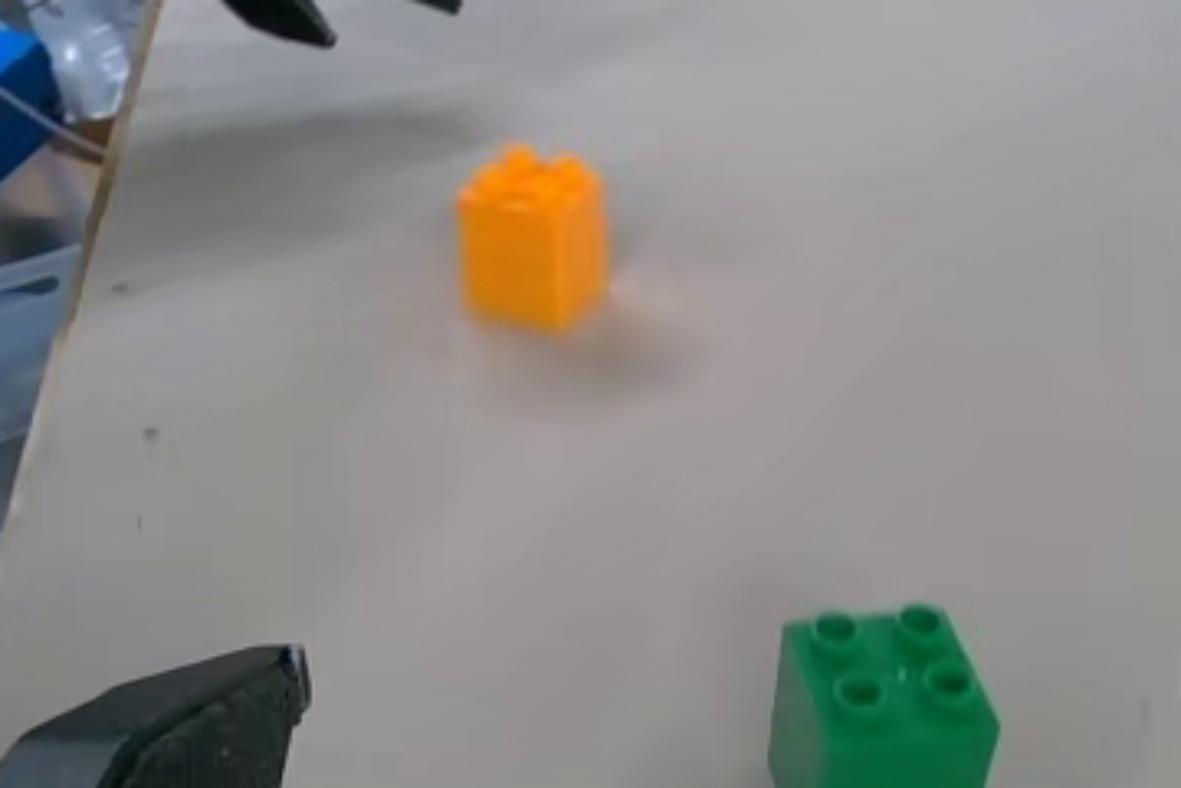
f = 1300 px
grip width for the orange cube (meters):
0.039
